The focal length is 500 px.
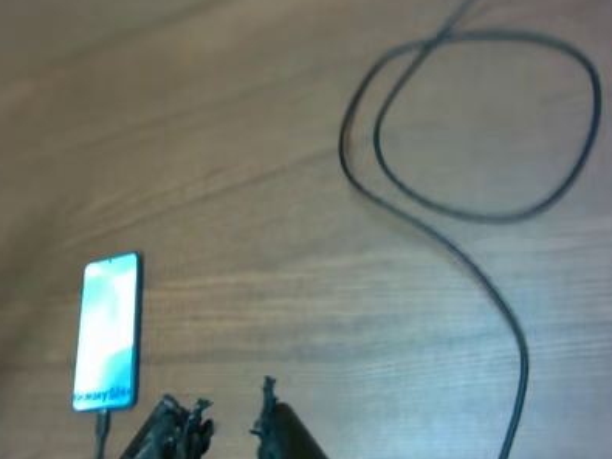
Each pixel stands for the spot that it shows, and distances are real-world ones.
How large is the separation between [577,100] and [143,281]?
420 mm

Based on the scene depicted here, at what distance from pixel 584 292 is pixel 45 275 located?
0.53 metres

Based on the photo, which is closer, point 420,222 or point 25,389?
point 420,222

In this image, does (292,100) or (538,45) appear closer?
(538,45)

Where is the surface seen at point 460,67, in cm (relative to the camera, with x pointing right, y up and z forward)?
(13.8, 14.6, 48.2)

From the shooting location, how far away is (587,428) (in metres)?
0.35

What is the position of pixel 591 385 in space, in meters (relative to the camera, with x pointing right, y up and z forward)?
(0.185, -0.103, 0.355)

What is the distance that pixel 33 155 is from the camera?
2.139ft

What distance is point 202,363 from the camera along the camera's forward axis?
1.472 feet

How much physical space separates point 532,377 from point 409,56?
30.6 centimetres

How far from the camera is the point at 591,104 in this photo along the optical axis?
1.409ft

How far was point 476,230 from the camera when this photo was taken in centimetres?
41.8

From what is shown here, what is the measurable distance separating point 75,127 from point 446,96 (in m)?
0.47

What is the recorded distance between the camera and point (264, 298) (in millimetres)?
455

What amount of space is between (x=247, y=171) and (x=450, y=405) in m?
0.29

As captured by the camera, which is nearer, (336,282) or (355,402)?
(355,402)

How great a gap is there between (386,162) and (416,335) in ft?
0.52

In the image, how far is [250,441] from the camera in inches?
16.08

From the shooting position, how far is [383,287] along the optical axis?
0.42 metres

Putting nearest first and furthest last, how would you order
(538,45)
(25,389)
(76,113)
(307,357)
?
(307,357) → (538,45) → (25,389) → (76,113)

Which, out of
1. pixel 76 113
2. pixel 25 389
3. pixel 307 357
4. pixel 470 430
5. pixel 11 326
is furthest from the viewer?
pixel 76 113

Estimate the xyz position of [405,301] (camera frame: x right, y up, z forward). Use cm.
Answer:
(7.7, -5.8, 41.4)

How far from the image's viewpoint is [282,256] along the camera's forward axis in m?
0.47
